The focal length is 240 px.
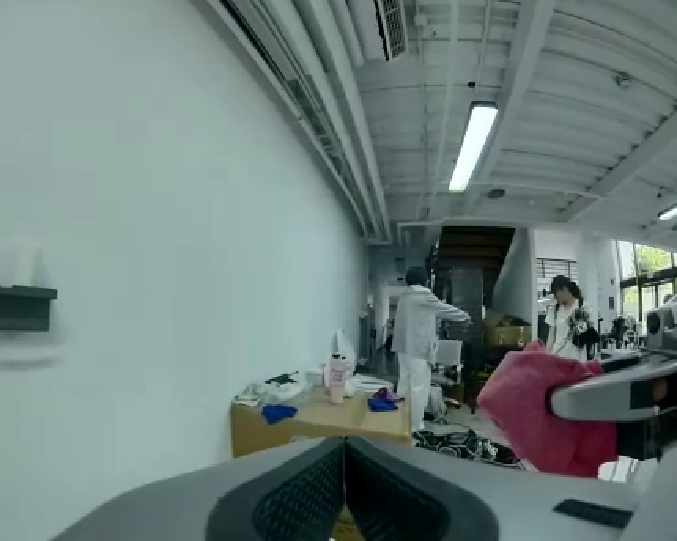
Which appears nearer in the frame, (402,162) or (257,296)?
(257,296)

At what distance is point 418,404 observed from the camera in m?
1.896

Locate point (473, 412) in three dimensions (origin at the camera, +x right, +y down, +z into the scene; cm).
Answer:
(168.3, 169.2, 233.5)

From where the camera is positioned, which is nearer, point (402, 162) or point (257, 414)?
point (257, 414)

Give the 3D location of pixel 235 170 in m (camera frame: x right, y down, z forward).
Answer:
(-0.486, -0.492, 1.096)

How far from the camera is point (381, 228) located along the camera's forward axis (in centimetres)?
368.9

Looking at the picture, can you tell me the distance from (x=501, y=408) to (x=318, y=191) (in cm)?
222.0

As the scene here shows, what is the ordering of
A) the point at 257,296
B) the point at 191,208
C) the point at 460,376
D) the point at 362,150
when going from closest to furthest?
the point at 191,208, the point at 257,296, the point at 362,150, the point at 460,376

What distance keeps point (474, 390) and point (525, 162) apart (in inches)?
112.71

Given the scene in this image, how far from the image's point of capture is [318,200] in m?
2.170

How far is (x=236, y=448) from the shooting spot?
86.1cm

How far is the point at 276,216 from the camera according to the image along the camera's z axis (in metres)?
1.455

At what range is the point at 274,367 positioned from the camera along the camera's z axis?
1311mm

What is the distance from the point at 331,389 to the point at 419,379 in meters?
1.192

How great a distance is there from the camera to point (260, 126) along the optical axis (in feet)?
4.243

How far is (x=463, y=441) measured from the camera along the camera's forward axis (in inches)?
57.99

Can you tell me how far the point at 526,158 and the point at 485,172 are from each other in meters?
0.556

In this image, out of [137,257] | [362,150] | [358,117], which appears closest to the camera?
[137,257]

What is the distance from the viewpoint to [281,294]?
1457 millimetres

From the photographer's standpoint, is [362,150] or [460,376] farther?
[460,376]

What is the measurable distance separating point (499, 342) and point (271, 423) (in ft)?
10.427

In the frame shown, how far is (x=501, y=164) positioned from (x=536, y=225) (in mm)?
1425

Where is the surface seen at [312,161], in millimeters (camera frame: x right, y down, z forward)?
(-225, -961, 2064)
